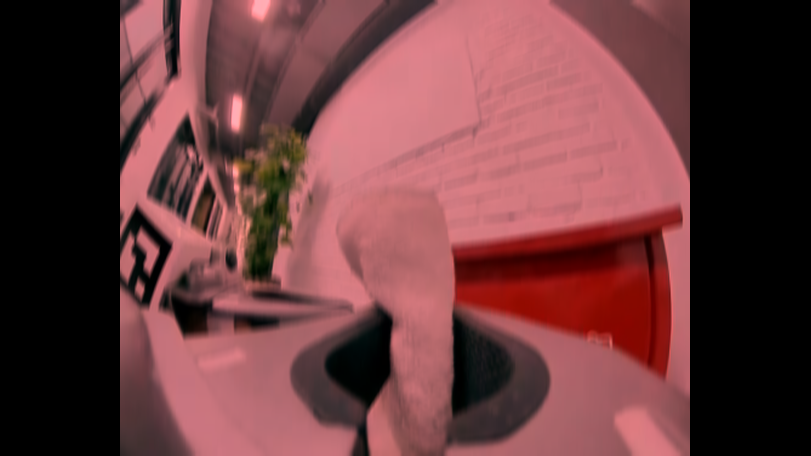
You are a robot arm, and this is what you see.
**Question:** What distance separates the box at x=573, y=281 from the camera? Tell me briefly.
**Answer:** Around 123 mm.

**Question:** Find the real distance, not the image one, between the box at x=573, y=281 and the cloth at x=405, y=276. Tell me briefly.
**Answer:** The distance is about 161 mm.

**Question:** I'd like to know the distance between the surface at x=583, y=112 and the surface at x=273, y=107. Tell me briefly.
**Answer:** Approximately 4059 mm.

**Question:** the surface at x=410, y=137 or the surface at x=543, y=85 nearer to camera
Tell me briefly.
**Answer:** It looks like the surface at x=543, y=85 is nearer.

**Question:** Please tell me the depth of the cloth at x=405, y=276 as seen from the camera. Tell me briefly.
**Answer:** Around 77 mm.

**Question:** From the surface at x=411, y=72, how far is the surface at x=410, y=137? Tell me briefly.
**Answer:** 586 mm or so.

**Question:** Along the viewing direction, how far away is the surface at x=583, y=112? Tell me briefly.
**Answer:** About 275 mm.

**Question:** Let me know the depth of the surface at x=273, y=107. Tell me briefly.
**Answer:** 2534 mm, roughly.

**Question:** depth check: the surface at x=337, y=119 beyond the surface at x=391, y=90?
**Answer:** Yep.

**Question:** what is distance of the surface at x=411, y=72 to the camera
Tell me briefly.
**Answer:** 901 mm.

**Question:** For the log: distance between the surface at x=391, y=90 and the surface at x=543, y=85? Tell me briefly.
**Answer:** My estimate is 949 mm.

